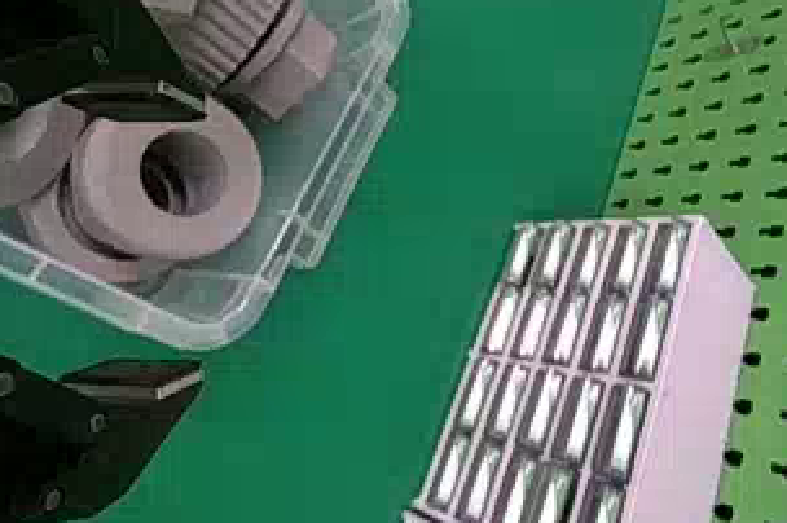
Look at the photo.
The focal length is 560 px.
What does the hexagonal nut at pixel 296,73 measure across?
29 mm

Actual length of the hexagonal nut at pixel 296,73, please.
75 mm

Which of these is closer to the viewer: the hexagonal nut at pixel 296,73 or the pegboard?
the hexagonal nut

